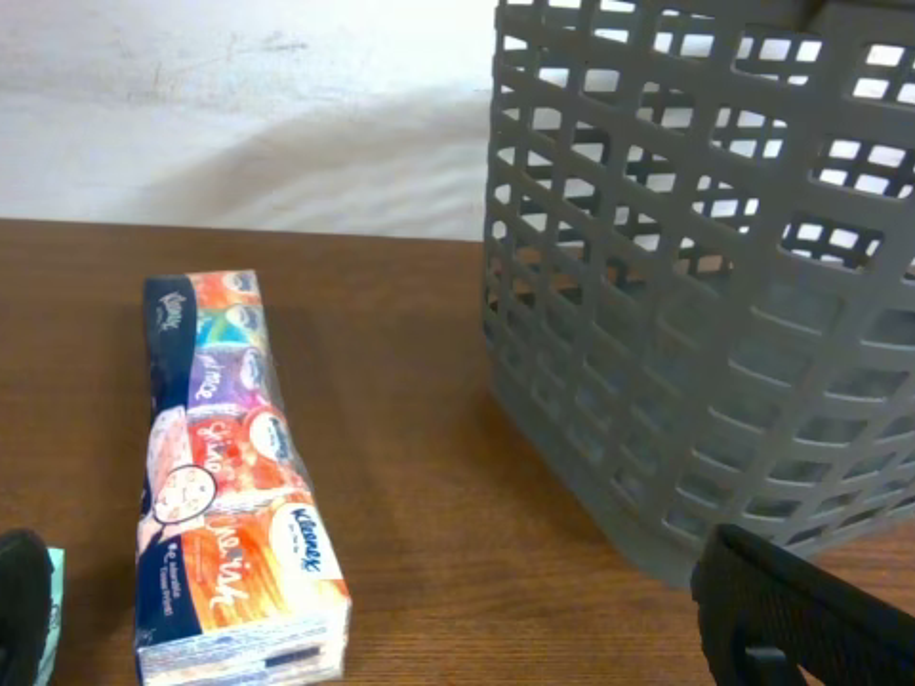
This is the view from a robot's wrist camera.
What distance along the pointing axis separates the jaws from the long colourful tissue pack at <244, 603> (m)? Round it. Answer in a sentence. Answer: Measured along the approach axis, the fingertips are short of the long colourful tissue pack at <244, 603> by 0.08 m.
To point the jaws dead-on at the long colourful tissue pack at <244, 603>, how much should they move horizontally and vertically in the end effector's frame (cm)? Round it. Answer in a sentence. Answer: In the tool frame, pointing the fingers straight at the long colourful tissue pack at <244, 603> calls for a shift of 5 cm left and 11 cm down.
